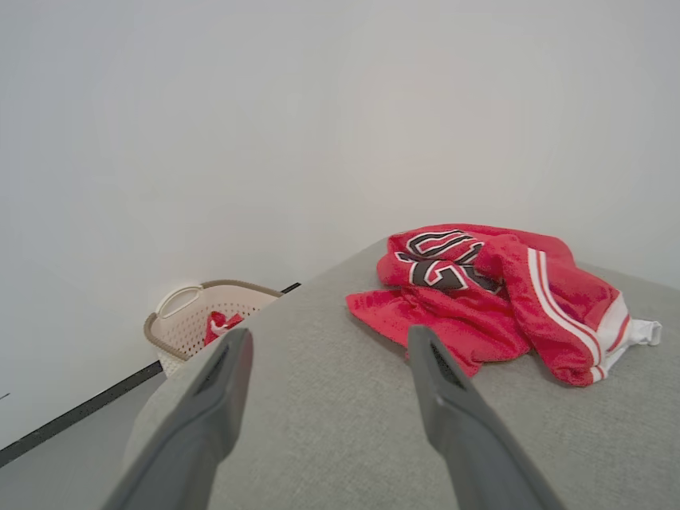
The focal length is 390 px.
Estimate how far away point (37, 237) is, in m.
0.560
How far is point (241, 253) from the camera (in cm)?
89.1
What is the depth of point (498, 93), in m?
0.632
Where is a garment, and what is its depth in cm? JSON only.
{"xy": [489, 300], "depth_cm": 32.7}
